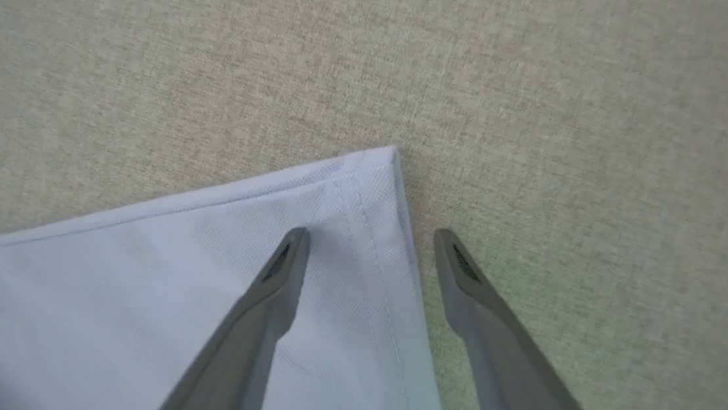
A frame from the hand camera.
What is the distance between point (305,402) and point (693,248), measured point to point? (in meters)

0.140

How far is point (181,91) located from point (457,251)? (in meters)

0.117

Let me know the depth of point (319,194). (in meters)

0.109

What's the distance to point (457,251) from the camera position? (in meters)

0.093

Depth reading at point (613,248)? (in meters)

0.102

